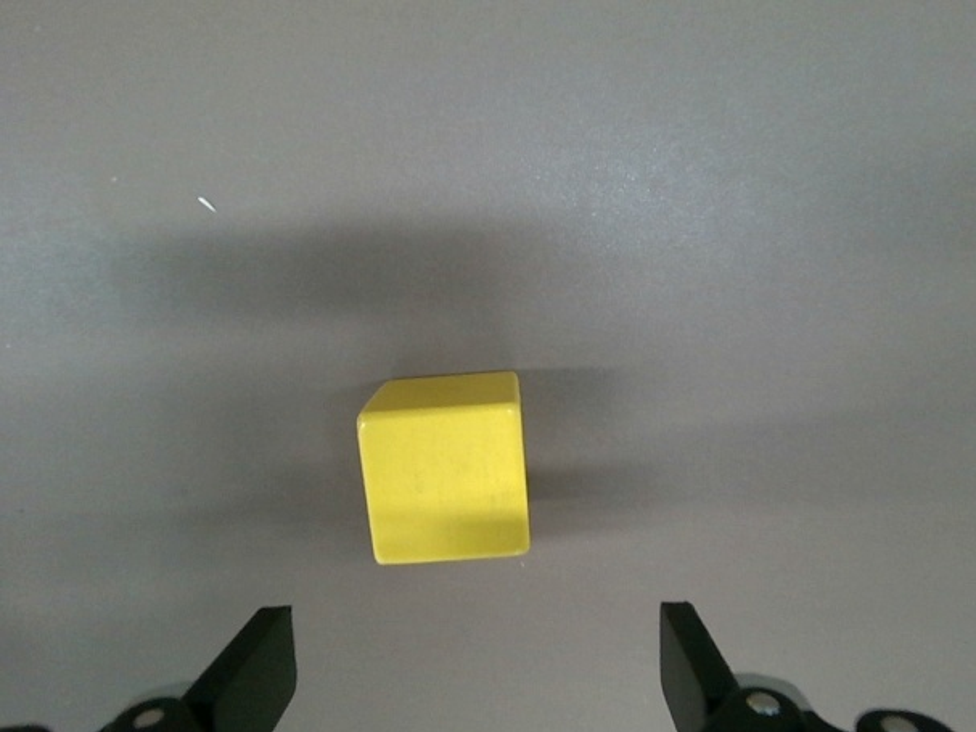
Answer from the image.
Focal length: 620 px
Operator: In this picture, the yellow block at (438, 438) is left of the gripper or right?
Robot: Left.
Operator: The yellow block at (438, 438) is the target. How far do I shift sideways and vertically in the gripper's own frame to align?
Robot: Left: 0.013 metres, up: 0.042 metres.
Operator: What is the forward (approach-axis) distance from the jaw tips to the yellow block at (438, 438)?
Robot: 0.029 metres.
